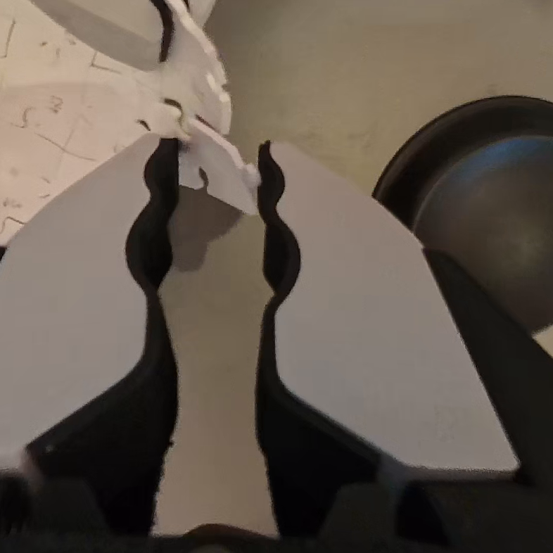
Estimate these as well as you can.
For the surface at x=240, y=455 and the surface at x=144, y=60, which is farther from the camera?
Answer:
the surface at x=240, y=455
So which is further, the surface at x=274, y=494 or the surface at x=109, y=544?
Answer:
the surface at x=274, y=494
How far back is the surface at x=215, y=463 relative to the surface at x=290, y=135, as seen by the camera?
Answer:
approximately 45 mm
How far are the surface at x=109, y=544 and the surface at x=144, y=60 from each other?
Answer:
approximately 95 mm
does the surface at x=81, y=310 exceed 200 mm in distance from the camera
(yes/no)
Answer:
no
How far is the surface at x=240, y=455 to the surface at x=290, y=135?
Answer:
approximately 121 mm
